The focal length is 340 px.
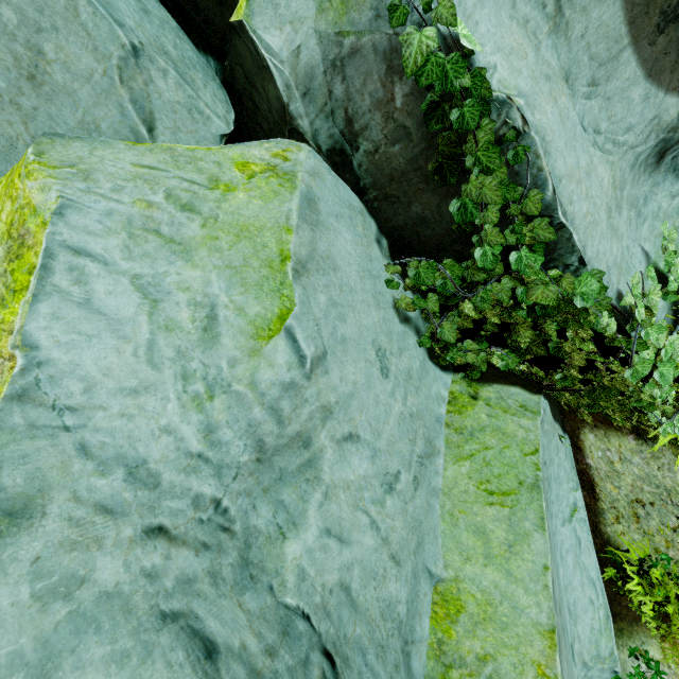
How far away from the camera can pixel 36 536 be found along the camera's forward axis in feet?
3.27

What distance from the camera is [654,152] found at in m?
2.67

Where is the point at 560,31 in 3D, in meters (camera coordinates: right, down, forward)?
(1.28, -1.79, 1.97)

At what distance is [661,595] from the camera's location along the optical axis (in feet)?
9.95

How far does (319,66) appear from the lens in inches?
74.5

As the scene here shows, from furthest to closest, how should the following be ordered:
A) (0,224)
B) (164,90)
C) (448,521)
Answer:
(448,521)
(164,90)
(0,224)

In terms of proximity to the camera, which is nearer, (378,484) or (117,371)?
(117,371)

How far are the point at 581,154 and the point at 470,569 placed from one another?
111 inches

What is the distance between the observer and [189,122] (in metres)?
2.09

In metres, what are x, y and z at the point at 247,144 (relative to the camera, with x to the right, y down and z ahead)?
(-0.57, -1.21, 2.11)

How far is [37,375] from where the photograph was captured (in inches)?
49.4

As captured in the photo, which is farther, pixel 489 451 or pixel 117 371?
pixel 489 451

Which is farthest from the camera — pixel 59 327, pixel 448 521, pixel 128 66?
pixel 448 521

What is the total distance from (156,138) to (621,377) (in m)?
3.57

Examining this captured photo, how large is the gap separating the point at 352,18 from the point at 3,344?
2155 mm

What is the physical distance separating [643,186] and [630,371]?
5.52ft

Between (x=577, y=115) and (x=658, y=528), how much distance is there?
12.1 ft

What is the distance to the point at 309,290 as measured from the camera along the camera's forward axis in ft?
5.96

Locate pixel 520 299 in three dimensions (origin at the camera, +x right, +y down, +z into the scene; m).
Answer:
(1.23, -0.27, 2.30)

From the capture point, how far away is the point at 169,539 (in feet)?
4.03

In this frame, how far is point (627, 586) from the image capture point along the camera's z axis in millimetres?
3039

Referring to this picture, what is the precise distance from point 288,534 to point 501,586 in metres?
1.56

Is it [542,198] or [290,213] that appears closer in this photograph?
[290,213]
